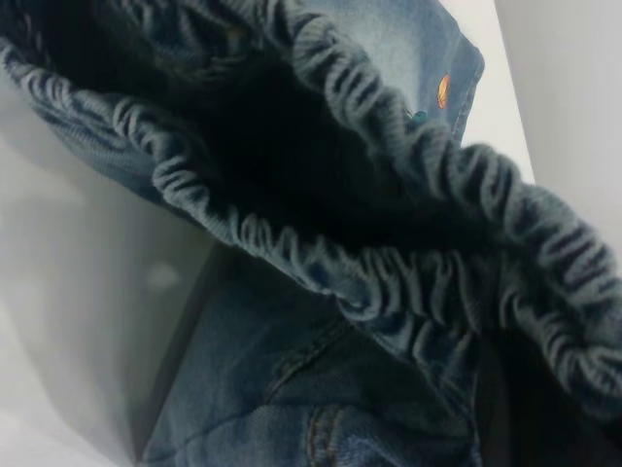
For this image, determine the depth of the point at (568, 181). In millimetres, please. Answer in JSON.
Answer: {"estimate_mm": 812}
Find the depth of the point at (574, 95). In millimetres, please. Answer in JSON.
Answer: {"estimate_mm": 690}
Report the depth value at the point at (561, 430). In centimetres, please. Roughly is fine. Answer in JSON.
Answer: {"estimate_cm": 9}
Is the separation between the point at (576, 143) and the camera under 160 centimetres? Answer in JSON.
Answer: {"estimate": true}
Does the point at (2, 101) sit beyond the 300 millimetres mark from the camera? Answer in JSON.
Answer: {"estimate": false}
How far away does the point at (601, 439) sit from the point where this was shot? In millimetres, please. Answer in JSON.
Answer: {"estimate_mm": 89}
